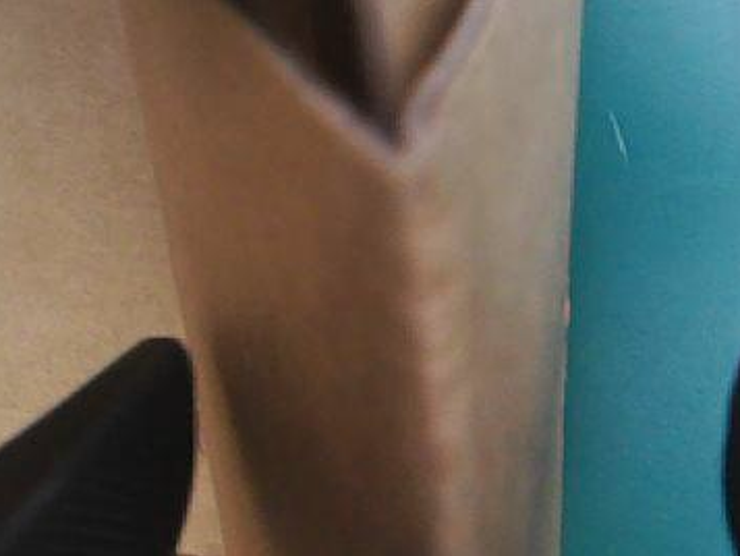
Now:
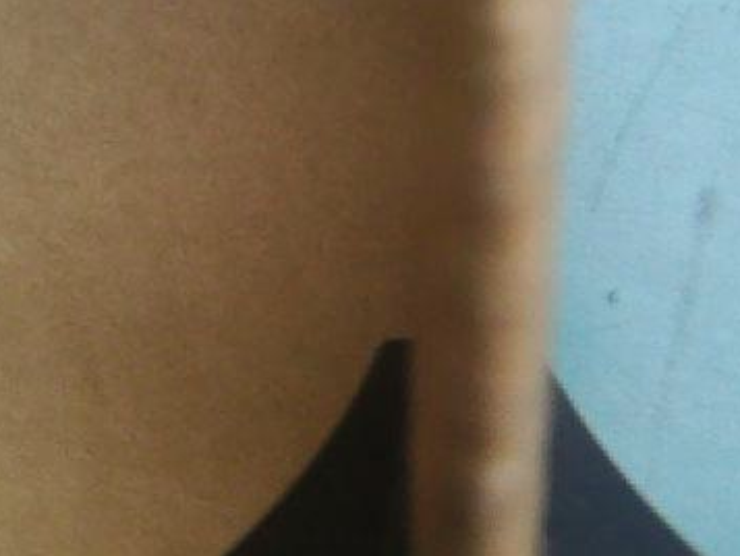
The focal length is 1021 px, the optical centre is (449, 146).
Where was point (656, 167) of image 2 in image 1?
out of view
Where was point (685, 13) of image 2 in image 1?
out of view
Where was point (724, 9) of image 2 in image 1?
out of view
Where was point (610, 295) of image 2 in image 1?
out of view
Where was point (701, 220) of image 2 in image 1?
out of view
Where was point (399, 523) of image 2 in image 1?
on the gripper
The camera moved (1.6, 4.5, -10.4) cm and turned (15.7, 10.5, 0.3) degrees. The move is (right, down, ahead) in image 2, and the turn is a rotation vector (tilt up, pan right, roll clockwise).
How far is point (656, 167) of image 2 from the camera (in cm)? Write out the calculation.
Same point in image 1: out of view, so can't triangulate
Depth by eye ≈ 30.3 cm
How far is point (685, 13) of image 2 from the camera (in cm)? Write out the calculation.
Same point in image 1: out of view, so can't triangulate
Depth by eye ≈ 30.7 cm
